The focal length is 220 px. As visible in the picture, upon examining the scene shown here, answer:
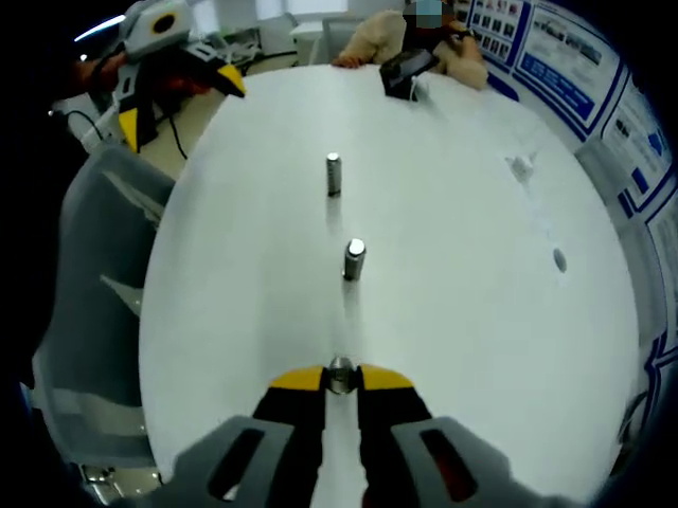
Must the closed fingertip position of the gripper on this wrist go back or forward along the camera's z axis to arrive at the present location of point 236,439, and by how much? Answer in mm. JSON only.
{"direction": "back", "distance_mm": 81}

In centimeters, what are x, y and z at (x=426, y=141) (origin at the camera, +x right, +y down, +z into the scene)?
(13.6, -19.6, 30.4)

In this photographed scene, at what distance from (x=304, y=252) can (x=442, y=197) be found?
0.601 feet

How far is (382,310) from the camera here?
0.648 ft

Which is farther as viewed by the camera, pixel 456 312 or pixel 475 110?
pixel 475 110

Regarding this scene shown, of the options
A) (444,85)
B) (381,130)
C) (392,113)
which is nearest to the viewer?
(381,130)

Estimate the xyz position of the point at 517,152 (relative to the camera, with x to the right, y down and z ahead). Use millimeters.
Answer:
(377, -236, 325)

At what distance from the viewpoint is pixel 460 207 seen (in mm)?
249

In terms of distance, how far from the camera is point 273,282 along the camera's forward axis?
20.6 cm

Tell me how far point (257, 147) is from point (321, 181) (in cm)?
13.2

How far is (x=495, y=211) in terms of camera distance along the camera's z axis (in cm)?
25.1

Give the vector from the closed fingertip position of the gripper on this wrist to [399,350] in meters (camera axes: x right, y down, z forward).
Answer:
(0.047, 0.017, 0.057)

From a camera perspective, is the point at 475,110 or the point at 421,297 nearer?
the point at 421,297

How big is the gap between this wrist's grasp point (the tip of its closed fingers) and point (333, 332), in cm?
6.4

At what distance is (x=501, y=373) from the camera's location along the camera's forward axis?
0.169 metres

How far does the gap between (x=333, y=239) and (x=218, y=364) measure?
0.557ft

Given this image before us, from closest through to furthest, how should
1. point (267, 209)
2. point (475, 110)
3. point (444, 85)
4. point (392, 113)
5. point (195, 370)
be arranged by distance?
point (195, 370), point (267, 209), point (392, 113), point (475, 110), point (444, 85)

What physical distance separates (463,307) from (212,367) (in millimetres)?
254

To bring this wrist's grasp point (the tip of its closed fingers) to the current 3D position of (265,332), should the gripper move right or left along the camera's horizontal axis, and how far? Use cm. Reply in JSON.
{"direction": "left", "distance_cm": 7.4}

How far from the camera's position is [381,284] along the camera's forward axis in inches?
8.18

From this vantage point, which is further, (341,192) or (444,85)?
(444,85)

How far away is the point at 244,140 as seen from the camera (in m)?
0.300

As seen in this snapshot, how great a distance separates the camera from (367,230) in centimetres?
23.1

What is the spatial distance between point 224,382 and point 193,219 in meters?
0.199

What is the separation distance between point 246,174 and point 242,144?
0.081m

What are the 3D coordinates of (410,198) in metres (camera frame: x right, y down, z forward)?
(0.081, -0.077, 0.251)

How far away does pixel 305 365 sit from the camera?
0.577ft
